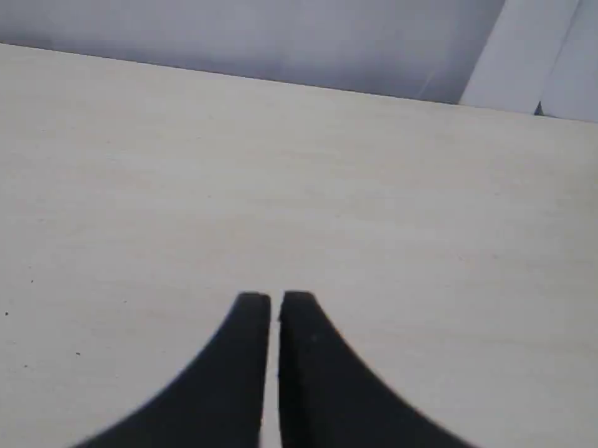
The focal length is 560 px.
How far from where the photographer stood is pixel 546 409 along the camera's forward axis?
0.342 meters

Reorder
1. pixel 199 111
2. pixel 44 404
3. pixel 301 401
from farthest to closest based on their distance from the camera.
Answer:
pixel 199 111 → pixel 44 404 → pixel 301 401

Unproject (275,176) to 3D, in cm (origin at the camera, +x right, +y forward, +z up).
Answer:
(-2.2, 50.3, 4.3)

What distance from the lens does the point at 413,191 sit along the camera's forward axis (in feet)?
1.730

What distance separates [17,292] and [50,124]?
22.4cm

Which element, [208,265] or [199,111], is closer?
[208,265]

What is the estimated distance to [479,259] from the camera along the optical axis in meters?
0.456

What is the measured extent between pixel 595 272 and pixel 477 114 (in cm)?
30.7

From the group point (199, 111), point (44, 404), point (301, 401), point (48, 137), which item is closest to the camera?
point (301, 401)

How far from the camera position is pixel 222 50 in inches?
27.61

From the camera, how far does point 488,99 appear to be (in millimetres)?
758

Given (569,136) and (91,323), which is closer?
(91,323)

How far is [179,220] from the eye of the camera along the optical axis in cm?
42.1

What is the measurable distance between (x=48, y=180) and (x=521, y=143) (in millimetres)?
520

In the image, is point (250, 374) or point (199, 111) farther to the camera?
point (199, 111)

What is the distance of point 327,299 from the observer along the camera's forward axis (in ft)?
1.254

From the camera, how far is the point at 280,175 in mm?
505

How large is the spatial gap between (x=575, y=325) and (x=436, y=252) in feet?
0.351

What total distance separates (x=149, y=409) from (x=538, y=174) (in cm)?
60.6

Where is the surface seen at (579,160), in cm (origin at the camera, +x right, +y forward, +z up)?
(31.9, 65.9, 7.3)

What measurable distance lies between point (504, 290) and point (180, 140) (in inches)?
12.21

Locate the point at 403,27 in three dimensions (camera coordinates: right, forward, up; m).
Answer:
(0.130, 0.702, 0.246)

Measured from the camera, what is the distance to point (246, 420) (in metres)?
0.069
